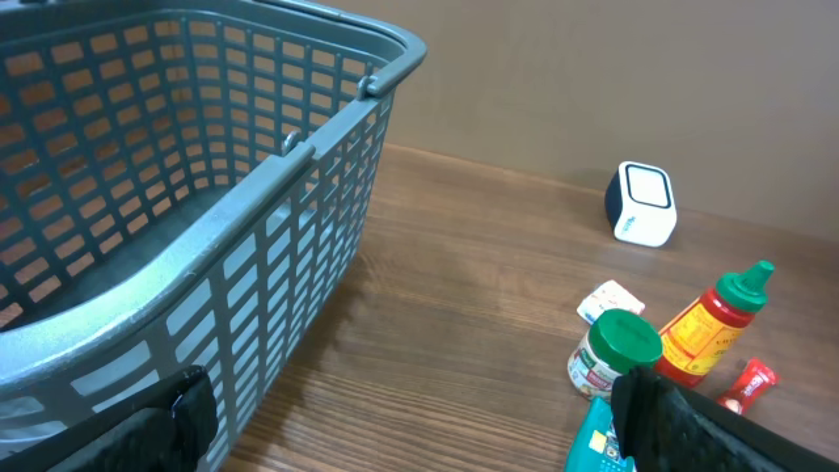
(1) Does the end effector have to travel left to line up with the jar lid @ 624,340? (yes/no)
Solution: no
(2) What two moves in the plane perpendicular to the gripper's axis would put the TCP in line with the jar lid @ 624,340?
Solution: right 7.9 inches, then down 8.0 inches
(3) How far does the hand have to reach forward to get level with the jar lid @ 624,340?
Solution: 10.2 inches
